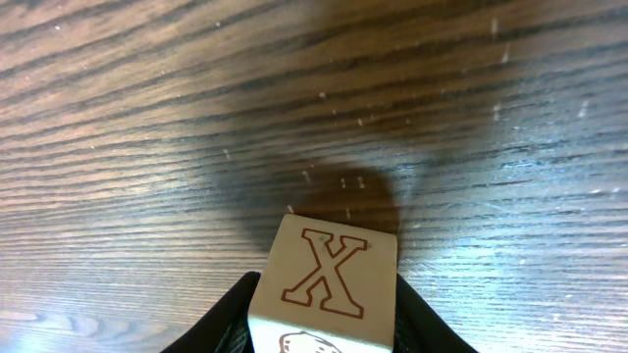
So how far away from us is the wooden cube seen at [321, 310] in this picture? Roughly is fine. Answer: 7 cm
